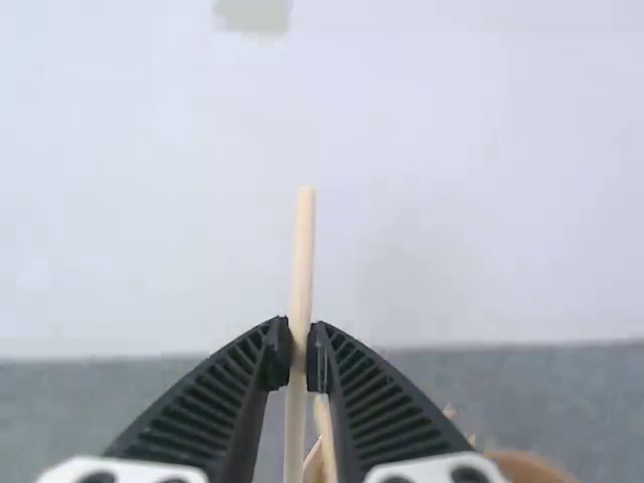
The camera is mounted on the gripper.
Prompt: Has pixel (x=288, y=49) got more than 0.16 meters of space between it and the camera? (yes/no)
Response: yes

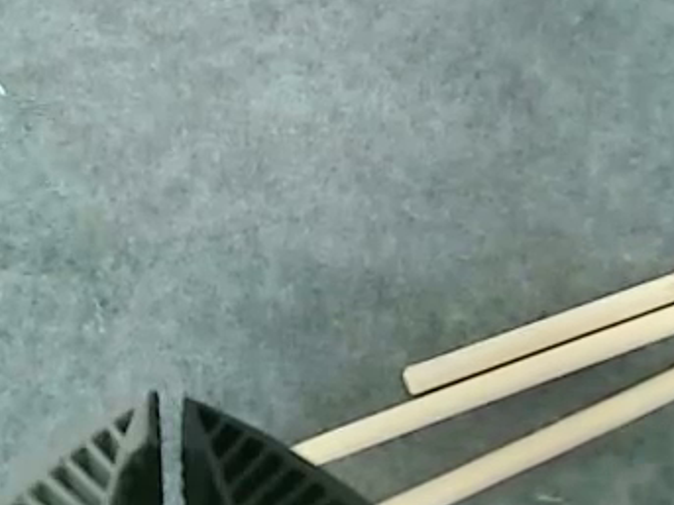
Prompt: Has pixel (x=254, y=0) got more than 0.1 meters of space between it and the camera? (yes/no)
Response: yes

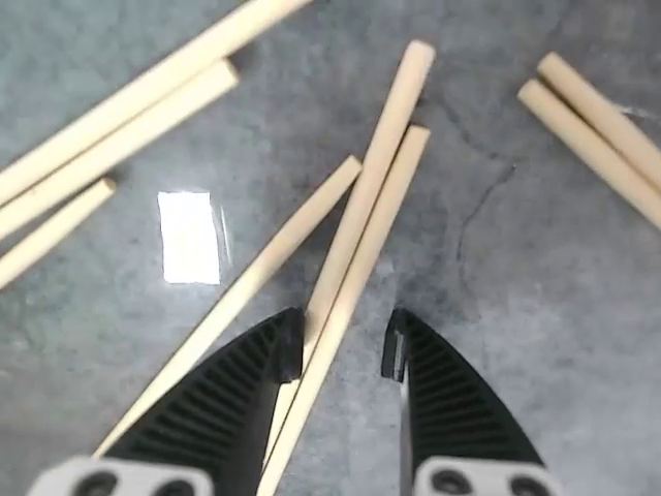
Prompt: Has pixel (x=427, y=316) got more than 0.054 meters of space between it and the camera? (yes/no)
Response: yes

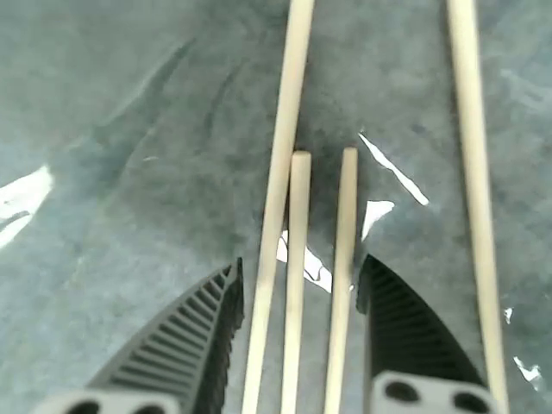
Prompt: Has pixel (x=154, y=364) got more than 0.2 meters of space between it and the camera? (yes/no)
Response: no

